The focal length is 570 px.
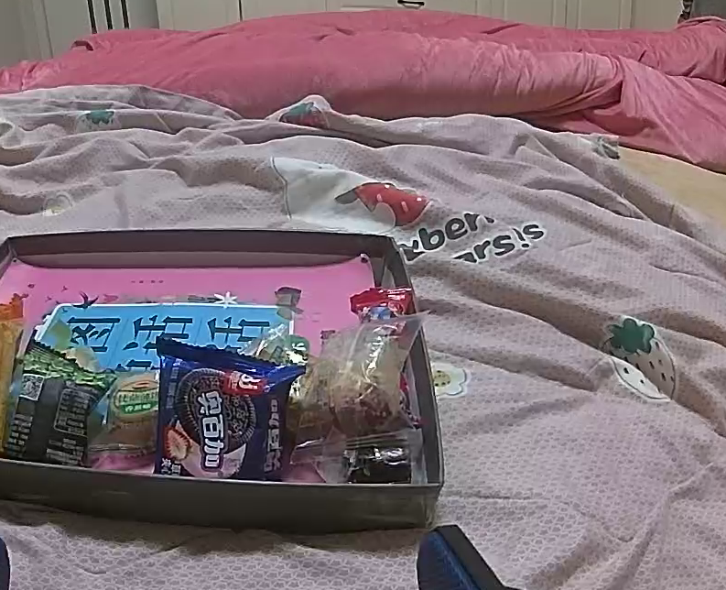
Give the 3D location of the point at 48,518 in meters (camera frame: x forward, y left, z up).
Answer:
(0.216, 0.143, -0.103)

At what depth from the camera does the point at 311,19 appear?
1.298m

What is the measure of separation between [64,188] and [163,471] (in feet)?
1.301

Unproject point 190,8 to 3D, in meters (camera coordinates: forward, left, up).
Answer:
(2.388, 0.732, 1.413)

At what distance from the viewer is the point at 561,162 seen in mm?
597

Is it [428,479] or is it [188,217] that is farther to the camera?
[188,217]

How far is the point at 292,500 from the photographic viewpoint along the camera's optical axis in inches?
8.79

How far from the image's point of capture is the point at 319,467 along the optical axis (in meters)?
0.246

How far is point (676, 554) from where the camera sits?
226mm

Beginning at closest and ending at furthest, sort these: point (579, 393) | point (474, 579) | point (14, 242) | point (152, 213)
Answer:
point (474, 579), point (579, 393), point (14, 242), point (152, 213)

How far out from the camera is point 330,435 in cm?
24.9

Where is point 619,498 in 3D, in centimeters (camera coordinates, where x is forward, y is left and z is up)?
(24.8, -13.4, -9.3)

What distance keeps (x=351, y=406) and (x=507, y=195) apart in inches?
14.99

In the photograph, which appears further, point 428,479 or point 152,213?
point 152,213

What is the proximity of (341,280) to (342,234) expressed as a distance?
37 mm

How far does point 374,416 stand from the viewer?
9.61 inches

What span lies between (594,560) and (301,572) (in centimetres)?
13.1

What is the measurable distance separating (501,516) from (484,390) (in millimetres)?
97

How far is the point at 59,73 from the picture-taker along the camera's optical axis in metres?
0.827

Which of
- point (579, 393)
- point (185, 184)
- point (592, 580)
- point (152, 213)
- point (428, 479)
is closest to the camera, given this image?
point (592, 580)

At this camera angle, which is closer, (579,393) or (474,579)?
(474,579)

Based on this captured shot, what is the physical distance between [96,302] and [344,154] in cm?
30.6

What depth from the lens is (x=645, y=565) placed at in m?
0.217
